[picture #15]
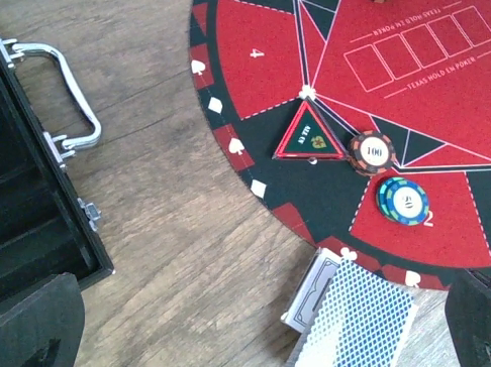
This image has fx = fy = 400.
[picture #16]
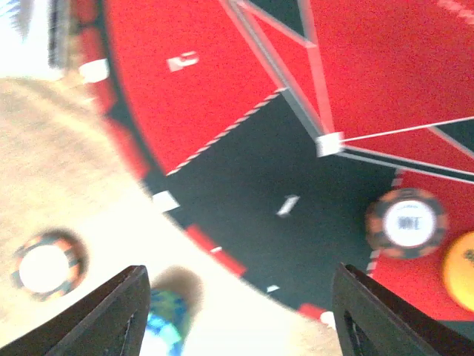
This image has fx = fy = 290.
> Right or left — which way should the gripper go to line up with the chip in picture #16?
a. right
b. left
a
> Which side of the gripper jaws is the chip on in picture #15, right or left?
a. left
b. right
b
